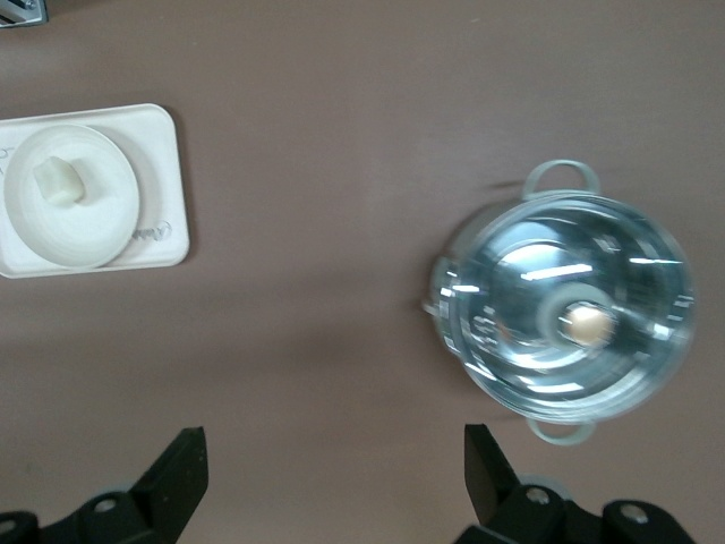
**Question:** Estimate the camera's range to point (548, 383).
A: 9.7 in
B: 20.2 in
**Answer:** B

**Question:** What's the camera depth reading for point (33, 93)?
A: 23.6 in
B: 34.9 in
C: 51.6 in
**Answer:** A

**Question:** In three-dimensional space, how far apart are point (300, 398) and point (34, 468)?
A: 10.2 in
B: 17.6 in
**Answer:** B

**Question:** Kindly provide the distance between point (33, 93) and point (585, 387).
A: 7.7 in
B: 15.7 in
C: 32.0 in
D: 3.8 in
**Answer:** C

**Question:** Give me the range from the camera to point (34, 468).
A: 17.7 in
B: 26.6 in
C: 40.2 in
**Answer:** B

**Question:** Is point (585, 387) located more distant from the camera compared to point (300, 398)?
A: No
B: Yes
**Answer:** A

